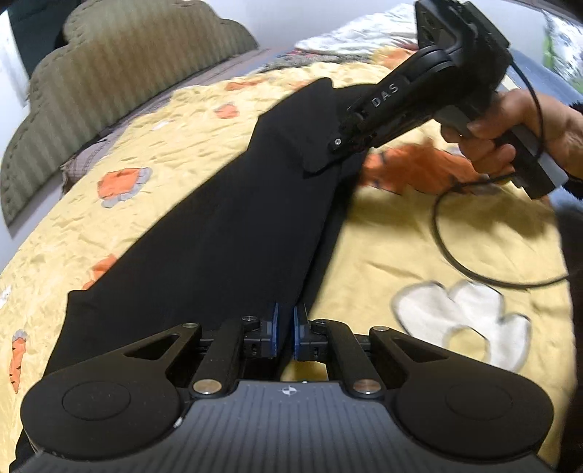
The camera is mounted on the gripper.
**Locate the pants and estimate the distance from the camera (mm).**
226,225, 223 millimeters

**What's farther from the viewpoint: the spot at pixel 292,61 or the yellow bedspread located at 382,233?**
spot at pixel 292,61

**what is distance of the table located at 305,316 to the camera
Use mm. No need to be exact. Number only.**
no table in this image

